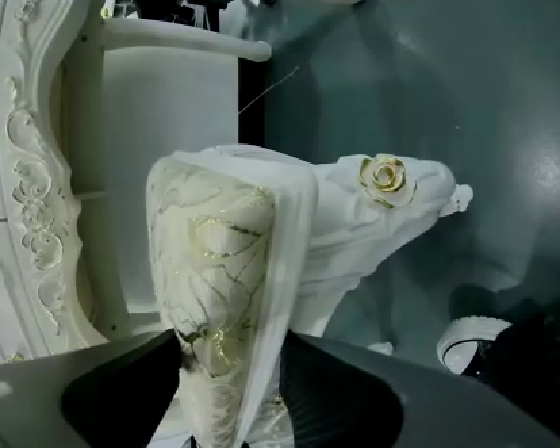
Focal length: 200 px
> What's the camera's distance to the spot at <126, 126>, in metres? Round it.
0.46 metres
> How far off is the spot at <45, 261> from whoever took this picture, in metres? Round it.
0.14 metres
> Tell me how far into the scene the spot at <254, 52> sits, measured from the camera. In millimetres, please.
599 millimetres
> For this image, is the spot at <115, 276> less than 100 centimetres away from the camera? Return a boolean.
True
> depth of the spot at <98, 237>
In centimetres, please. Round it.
39 centimetres
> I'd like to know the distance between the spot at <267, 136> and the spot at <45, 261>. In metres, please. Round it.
0.74 metres
